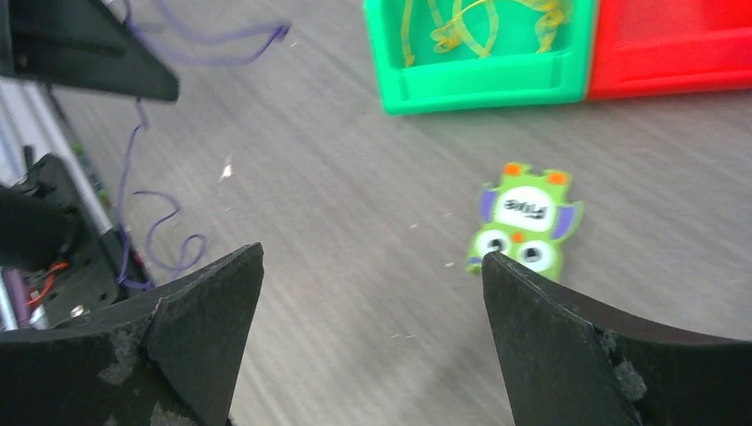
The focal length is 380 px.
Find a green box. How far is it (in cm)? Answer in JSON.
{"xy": [450, 82], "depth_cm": 23.4}
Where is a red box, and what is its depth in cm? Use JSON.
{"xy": [672, 48], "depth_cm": 19.4}
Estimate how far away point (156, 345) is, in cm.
7.9
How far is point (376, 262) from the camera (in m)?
0.25
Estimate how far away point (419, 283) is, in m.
0.24
